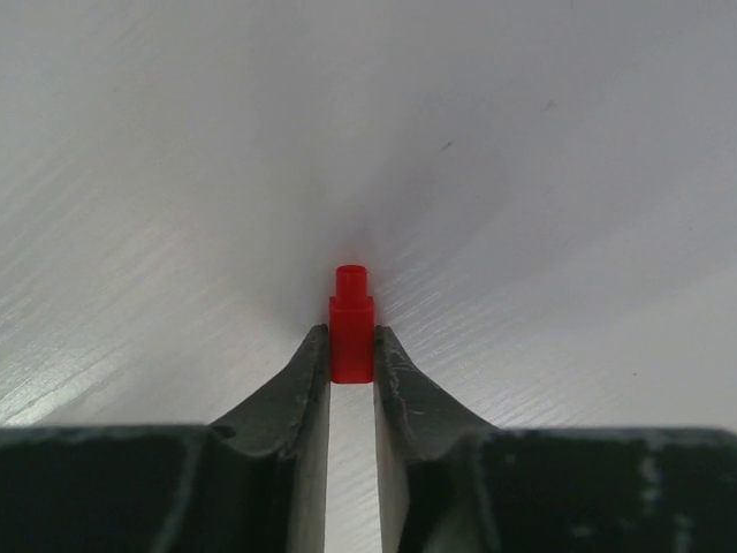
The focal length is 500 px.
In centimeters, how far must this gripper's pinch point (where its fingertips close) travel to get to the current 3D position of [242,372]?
3.7

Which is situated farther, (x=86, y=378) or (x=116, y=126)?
(x=86, y=378)

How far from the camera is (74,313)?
0.144 m

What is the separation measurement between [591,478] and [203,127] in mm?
126

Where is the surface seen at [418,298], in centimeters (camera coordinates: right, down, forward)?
(1.5, 0.7, 14.9)

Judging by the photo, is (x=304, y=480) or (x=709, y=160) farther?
(x=709, y=160)

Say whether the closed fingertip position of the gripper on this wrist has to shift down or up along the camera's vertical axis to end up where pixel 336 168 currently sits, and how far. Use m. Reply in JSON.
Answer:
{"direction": "up", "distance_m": 0.048}

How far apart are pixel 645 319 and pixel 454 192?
0.243 feet

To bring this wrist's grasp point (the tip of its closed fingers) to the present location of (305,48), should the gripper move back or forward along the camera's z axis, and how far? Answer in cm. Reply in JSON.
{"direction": "back", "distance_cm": 2.3}

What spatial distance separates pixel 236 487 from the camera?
0.150ft

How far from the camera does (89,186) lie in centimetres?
13.3

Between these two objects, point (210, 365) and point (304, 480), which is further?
point (210, 365)

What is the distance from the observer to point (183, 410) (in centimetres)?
15.6

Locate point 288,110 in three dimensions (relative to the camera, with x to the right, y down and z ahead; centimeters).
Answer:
(-2.1, -4.4, 13.0)

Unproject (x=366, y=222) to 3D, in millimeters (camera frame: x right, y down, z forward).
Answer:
(-1, -15, 141)

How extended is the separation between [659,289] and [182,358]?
0.485ft

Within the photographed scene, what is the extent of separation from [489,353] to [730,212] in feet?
0.266

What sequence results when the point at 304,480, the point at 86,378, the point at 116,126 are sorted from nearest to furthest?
1. the point at 304,480
2. the point at 116,126
3. the point at 86,378

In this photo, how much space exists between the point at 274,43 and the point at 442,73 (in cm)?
4.4

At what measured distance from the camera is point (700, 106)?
0.136m

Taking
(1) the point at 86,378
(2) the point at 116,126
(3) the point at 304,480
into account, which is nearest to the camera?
(3) the point at 304,480

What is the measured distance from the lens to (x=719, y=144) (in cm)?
14.0

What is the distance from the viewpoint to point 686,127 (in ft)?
0.452

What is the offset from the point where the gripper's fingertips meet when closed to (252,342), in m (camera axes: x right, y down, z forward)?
(-0.031, 0.002, 0.001)

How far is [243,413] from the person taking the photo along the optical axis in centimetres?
8.4

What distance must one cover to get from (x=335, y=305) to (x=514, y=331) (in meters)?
0.057

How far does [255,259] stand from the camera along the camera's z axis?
0.467 feet
